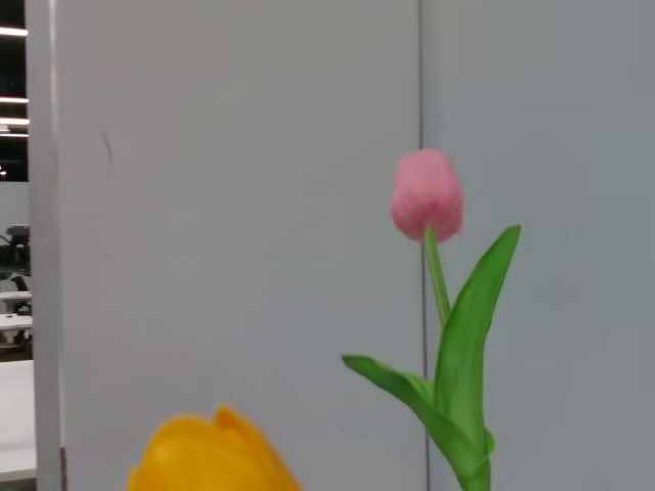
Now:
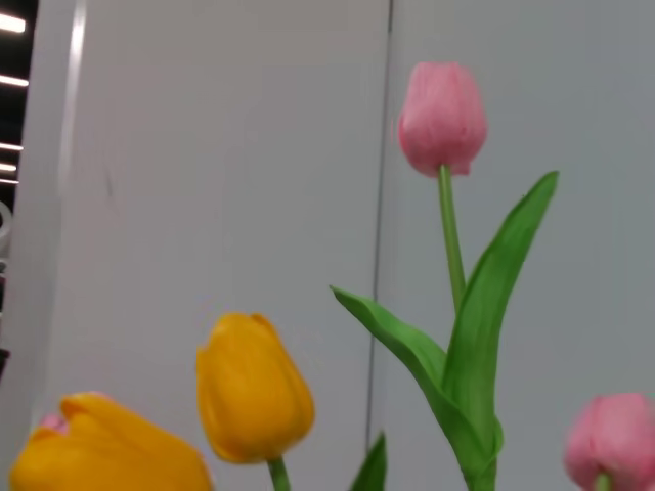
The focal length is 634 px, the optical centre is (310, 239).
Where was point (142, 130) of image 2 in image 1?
[138, 75]
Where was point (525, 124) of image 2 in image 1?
[602, 20]
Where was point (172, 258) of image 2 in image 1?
[189, 221]
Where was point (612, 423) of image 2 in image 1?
out of view
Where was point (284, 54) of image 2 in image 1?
out of view
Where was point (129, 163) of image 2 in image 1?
[127, 116]
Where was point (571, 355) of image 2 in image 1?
out of view
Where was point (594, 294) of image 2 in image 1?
out of view
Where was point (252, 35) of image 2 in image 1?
out of view
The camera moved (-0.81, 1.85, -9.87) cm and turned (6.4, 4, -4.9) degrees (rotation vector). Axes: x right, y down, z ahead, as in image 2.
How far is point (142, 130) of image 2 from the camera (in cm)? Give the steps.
In image 1: (138, 75)
Lens distortion: small
With the camera's turn undone = (138, 75) rotated by (-6.4, -4, 4.9) degrees = (106, 130)
Shift in x = 106 - 142 = -36 px
Pixels from centre = 106 - 310 = -204 px
Depth = (focal length * move right - pixels from centre * move ahead) / shift = (634 * (-0.81) - (-204) * (-9.87)) / (-36) = (-513.54 - 2013.48) / (-36) = -2527.02 / (-36) = 70.2 cm
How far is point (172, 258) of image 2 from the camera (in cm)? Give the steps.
In image 1: (189, 221)
Lens distortion: small
With the camera's turn undone = (189, 221) rotated by (-6.4, -4, 4.9) degrees = (141, 280)
Shift in x = 141 - 172 = -31 px
Pixels from centre = 141 - 310 = -169 px
Depth = (focal length * move right - pixels from centre * move ahead) / shift = (634 * (-0.81) - (-169) * (-9.87)) / (-31) = (-513.54 - 1668.03) / (-31) = -2181.57 / (-31) = 70.4 cm
